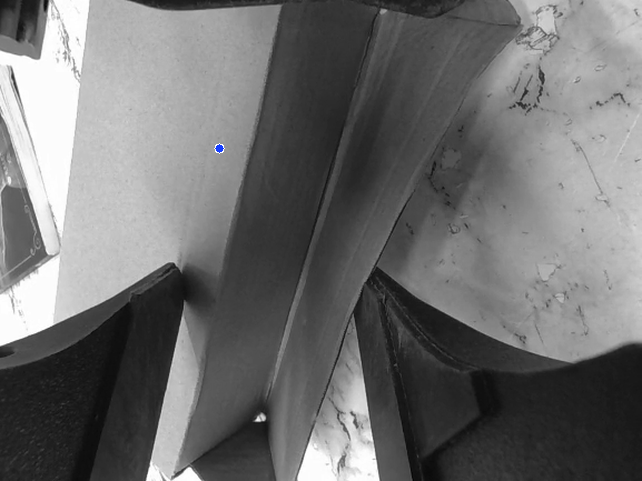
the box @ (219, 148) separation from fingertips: 4.7 cm
